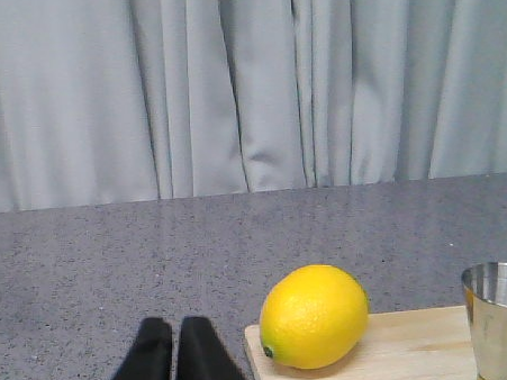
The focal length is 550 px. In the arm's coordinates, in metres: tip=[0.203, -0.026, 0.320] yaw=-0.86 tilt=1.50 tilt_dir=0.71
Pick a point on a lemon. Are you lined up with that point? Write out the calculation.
Lemon: pixel (314, 316)
Where the gripper would land if lowered vertically: below the image
Error right in the image ≈ 0.094 m
Error up in the image ≈ 0.217 m
Image right, in the arm's axes = (cos(yaw), sin(yaw)) = (cos(-0.86), sin(-0.86)) = (0.652, -0.758)
Image up, in the arm's axes = (-sin(yaw), cos(yaw)) = (0.758, 0.652)
Move = error right × image right + error up × image up = 0.094 × (0.652, -0.758) + 0.217 × (0.758, 0.652) = (0.226, 0.070) m
Goal = tip + move = (0.203, -0.026) + (0.226, 0.070) = (0.429, 0.044) m
Length of the move = √(0.226² + 0.070²) = 0.237 m
Lined up (within 0.02 m)? 0.237 ≥ 0.02, so no
